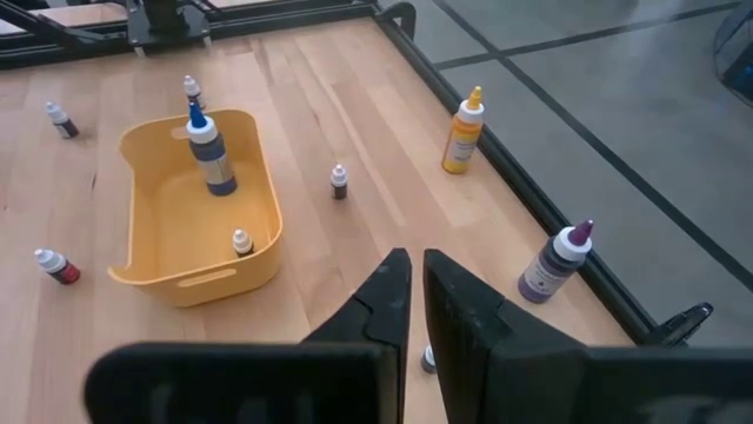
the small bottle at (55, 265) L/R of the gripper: left
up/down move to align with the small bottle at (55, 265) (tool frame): down 0.118 m
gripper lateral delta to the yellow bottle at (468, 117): right 0.096 m
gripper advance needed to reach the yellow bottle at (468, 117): 0.350 m
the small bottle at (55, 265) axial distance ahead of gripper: 0.221 m
